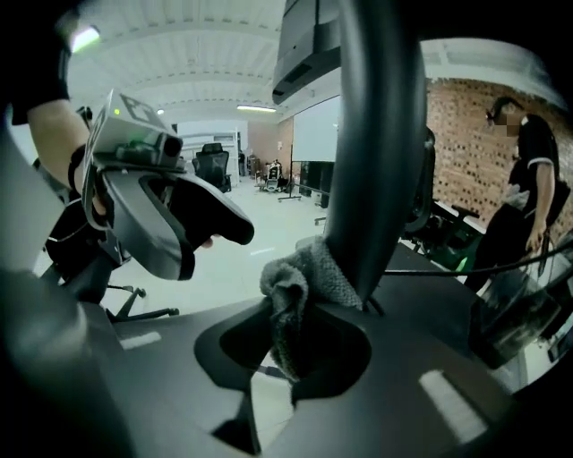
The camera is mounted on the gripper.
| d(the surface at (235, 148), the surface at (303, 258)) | 4.95 m. |
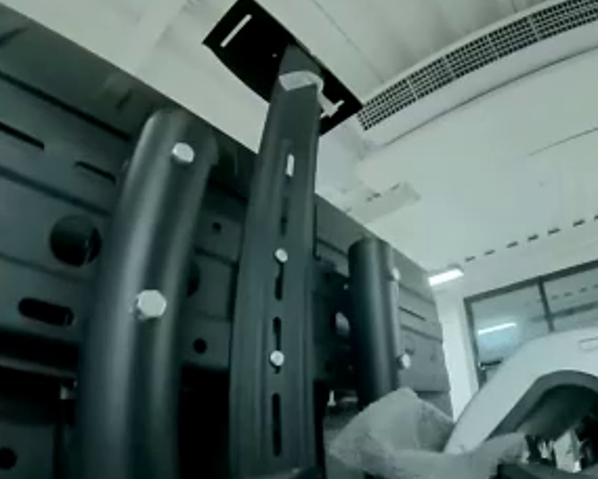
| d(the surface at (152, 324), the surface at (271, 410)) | 0.12 m. |
